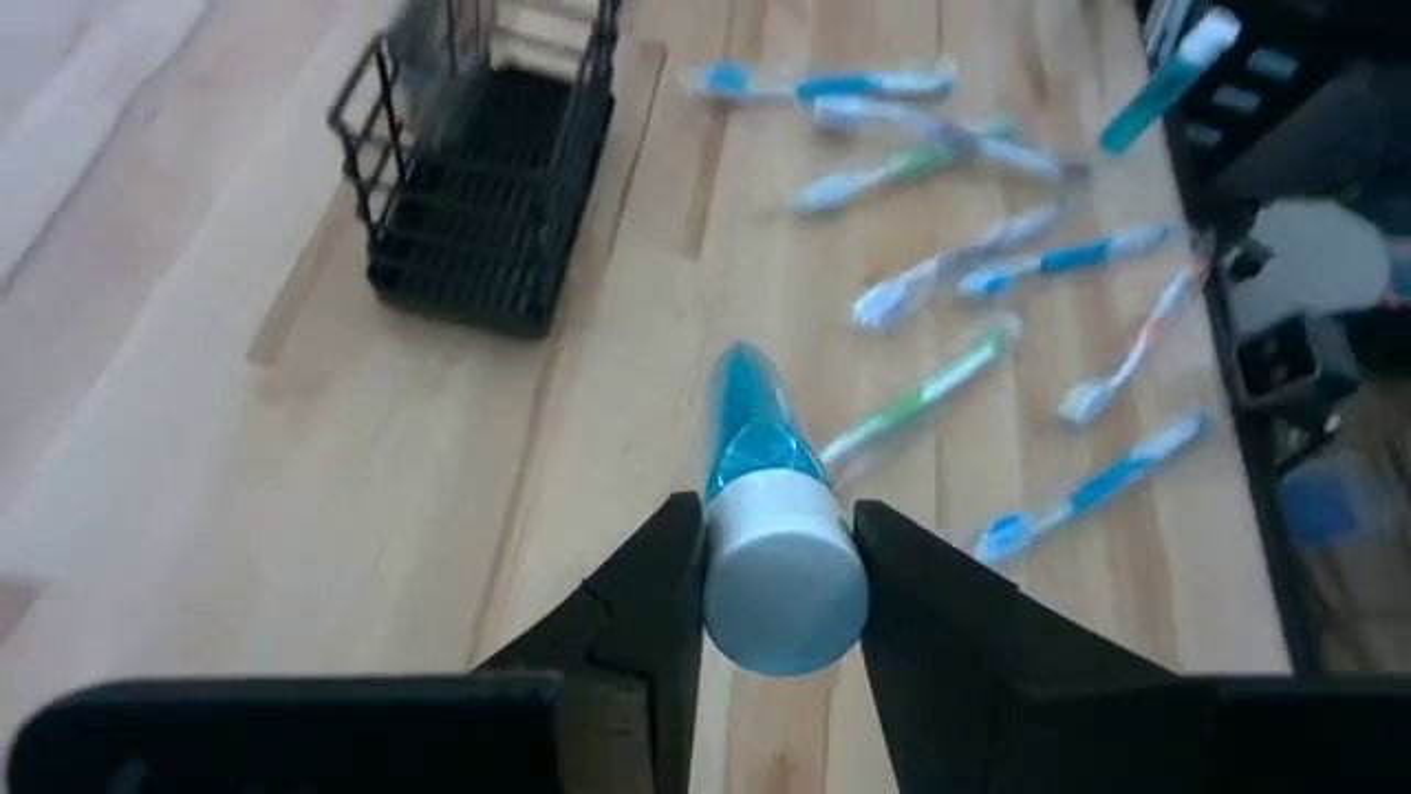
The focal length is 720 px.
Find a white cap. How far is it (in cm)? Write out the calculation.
Pixel: (785, 576)
Edge pixels: (785, 470), (785, 673)
Size in pixels = 673 - 470 = 203 px
True size: about 2.6 cm
Distance = focal length * true size / size in pixels = 720 * 2.6 / 203 = 9.2 cm
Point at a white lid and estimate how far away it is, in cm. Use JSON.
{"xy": [1213, 36], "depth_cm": 39.0}
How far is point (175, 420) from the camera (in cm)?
25.4
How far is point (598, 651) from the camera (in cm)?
6.2
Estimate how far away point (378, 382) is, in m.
0.279
